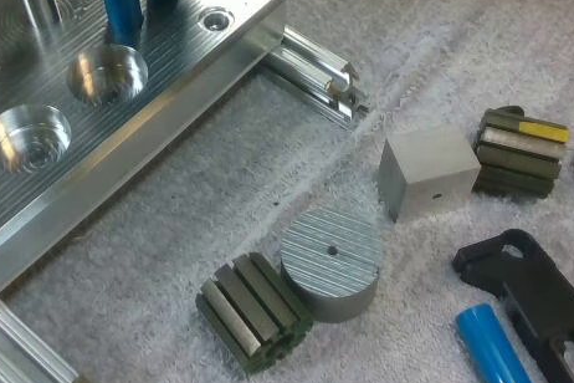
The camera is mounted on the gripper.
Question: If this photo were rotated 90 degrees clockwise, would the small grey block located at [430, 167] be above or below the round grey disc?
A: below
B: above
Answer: A

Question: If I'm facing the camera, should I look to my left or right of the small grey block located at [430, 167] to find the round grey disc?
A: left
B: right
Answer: B

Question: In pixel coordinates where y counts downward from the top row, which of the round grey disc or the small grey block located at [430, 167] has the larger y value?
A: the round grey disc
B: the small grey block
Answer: A

